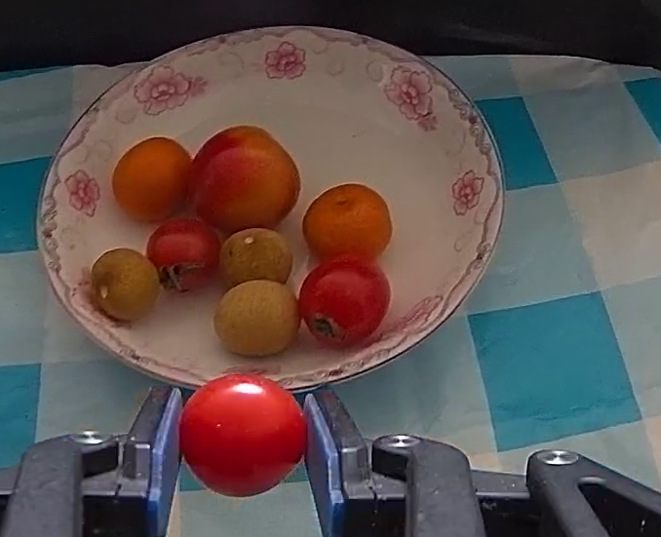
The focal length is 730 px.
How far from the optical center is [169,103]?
0.32 metres

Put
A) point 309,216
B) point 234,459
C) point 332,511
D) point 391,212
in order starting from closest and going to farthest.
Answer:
point 332,511 → point 234,459 → point 309,216 → point 391,212

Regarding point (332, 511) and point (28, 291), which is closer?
point (332, 511)

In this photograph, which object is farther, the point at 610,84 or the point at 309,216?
the point at 610,84

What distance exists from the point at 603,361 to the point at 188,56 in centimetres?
22.4

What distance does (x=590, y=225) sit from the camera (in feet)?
0.96

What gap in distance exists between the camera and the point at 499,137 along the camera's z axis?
32.6cm

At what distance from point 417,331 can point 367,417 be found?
0.134 feet

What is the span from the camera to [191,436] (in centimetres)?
13.2

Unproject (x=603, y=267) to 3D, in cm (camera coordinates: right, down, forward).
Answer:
(11.2, 0.0, 28.2)

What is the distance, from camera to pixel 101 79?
1.164 feet

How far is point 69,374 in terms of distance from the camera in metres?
0.27

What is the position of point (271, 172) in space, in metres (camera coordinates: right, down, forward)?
(-0.022, -0.036, 0.269)

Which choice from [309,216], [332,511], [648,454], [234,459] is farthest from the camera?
[309,216]

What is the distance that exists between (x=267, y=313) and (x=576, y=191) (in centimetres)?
15.0

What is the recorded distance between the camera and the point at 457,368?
0.868 feet

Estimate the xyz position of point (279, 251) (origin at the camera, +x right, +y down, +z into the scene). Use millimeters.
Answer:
(-19, -6, 265)

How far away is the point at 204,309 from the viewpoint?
27.0 centimetres

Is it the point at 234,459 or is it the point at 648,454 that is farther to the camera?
the point at 648,454

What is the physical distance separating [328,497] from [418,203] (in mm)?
204

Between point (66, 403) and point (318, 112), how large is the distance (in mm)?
169

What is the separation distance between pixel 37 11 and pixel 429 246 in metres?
0.23

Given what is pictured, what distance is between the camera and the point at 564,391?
0.26 m
